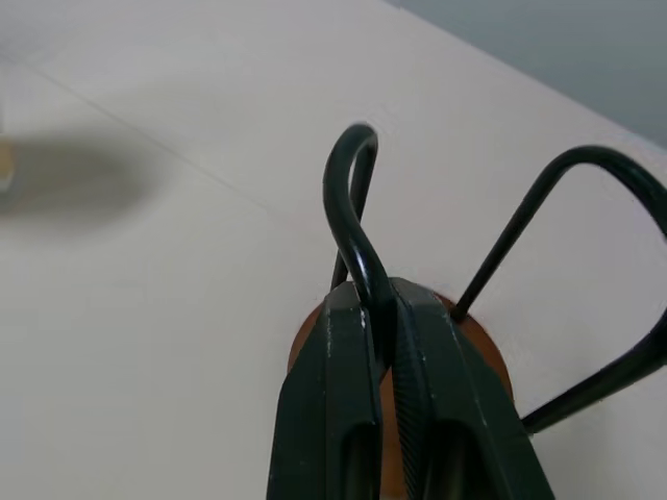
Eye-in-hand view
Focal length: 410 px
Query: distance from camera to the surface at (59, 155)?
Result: approx. 23.1 centimeters
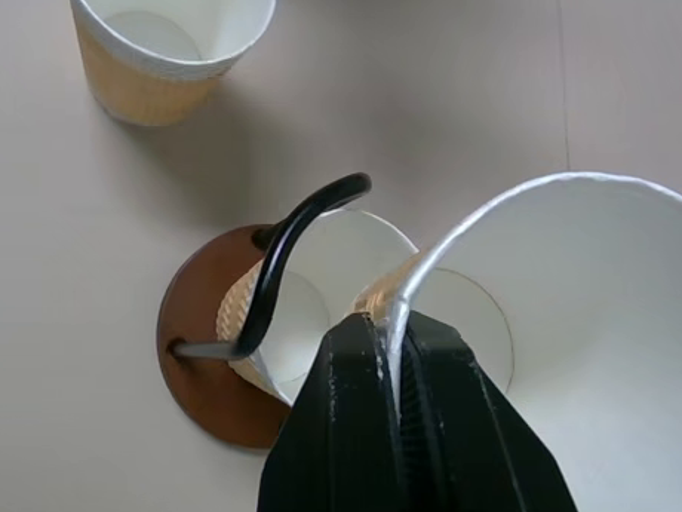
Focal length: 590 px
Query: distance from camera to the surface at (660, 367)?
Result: approx. 10.8 centimeters
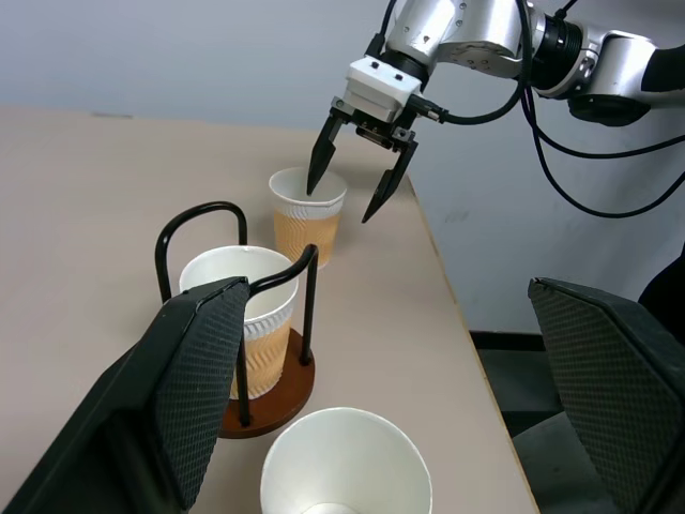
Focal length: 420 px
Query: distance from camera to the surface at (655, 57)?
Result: approx. 35.7 centimeters
